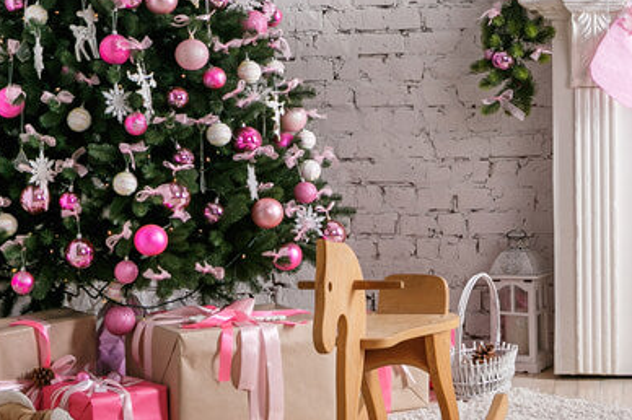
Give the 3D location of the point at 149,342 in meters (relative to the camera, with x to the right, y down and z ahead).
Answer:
(-0.52, 0.41, 4.03)

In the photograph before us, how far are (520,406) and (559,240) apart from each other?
2.40 ft

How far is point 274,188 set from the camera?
416 centimetres

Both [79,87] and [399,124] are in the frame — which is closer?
[79,87]

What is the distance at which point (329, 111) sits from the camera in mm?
4961

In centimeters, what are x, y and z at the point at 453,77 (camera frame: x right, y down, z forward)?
(53, -51, 485)

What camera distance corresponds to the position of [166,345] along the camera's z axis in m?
3.92

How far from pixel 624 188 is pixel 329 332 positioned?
1846 millimetres

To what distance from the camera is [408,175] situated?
4.93 meters

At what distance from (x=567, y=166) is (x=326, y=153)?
0.88 meters

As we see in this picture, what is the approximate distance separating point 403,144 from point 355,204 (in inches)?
11.9

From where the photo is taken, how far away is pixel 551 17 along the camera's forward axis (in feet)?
14.6

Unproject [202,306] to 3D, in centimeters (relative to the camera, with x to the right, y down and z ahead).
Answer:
(-36, 31, 415)

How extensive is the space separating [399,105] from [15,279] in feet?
5.41

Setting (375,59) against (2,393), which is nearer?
(2,393)

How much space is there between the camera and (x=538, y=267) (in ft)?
15.5

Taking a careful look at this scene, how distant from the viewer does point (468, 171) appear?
488cm

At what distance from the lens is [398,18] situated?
4884mm

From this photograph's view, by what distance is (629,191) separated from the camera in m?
4.44

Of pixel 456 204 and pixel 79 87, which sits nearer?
pixel 79 87

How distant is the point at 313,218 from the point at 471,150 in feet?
3.08
